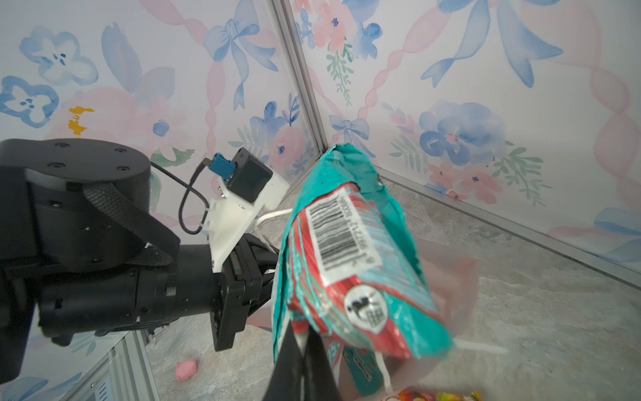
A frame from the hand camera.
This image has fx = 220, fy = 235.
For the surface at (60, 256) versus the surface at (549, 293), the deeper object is the surface at (549, 293).
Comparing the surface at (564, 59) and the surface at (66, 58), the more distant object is the surface at (66, 58).
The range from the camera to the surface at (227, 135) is 56.1cm.
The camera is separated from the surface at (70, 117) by 35.7cm.
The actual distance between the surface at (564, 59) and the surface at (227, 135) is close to 58.6cm.
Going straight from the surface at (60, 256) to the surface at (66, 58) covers 37.5cm.
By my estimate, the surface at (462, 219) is 48.8cm from the camera.
